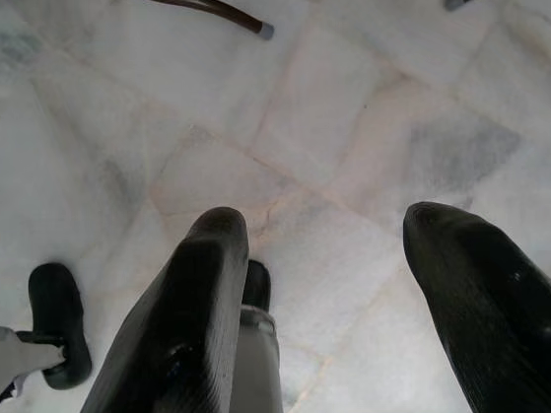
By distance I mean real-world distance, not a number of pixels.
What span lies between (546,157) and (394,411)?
0.48 meters

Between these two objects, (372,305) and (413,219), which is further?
(372,305)

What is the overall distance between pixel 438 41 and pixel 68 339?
0.76 metres

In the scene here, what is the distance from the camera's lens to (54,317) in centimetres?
61.1

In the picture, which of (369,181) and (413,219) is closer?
(413,219)

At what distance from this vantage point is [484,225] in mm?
78

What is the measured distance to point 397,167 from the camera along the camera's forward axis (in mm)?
653

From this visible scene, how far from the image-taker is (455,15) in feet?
2.19

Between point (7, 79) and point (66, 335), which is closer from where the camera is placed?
point (66, 335)

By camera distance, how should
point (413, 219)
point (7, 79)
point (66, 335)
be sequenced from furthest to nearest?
point (7, 79) > point (66, 335) > point (413, 219)

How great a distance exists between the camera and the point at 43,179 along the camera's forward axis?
669mm

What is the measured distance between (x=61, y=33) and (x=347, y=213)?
1.900 ft

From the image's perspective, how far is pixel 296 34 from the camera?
671 millimetres

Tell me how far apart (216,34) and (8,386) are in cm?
56.9

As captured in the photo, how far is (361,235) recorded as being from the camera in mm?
648

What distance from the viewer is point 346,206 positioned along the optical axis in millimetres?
651

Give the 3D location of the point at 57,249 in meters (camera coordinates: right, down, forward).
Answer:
(-0.356, 0.071, 0.660)

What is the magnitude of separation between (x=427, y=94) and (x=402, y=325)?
0.39 meters

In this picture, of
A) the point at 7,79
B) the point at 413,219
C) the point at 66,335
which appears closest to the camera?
the point at 413,219

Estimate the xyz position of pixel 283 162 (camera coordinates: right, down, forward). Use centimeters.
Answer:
(1.3, -7.3, 65.9)

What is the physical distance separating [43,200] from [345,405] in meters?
0.59

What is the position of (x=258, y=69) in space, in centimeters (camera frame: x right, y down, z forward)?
(-2.8, -23.2, 66.8)

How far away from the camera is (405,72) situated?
2.177 ft
